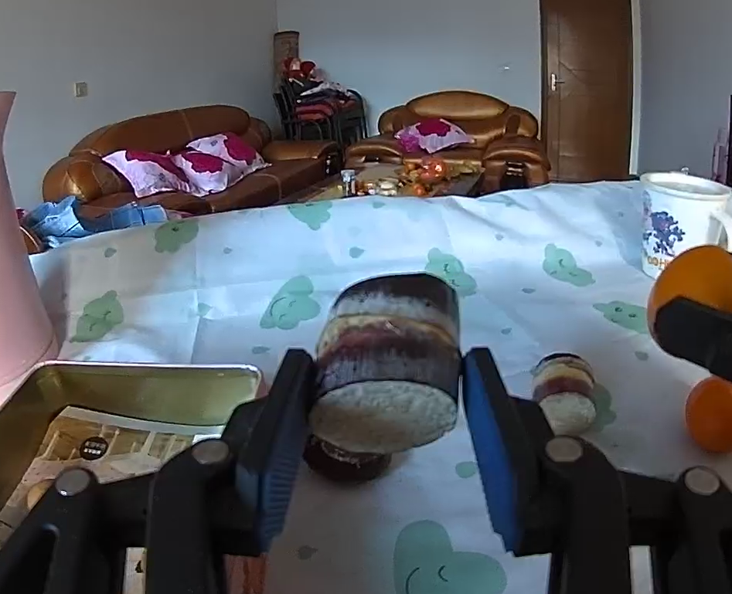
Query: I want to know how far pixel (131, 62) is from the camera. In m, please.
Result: 2.62 m, roughly.
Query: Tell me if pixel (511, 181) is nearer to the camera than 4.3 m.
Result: yes
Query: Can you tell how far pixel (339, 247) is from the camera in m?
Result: 0.44 m.
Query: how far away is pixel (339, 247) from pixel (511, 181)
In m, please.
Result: My estimate is 2.99 m.
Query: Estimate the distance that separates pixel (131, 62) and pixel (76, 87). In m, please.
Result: Best guess: 0.51 m.
